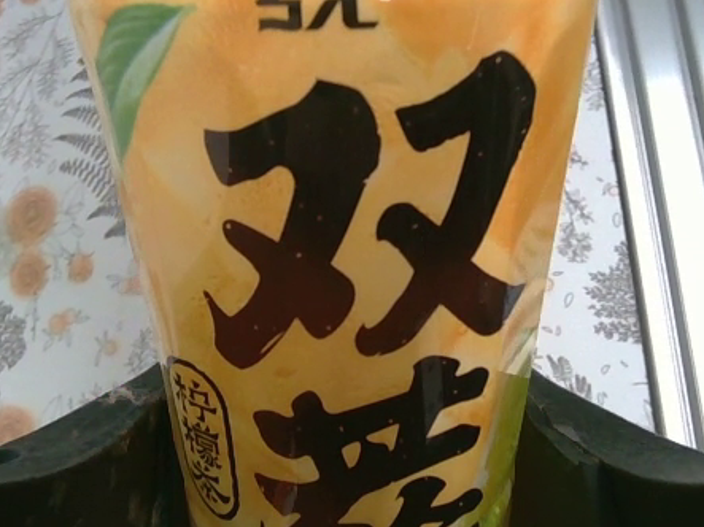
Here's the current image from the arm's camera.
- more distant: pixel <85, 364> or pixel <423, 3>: Pixel <85, 364>.
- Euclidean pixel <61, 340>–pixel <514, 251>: 0.391 meters.
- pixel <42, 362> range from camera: 0.393 meters.
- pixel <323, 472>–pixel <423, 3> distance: 0.048 meters.
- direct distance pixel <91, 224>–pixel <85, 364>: 0.091 meters.
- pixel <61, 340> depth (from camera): 0.394 meters.
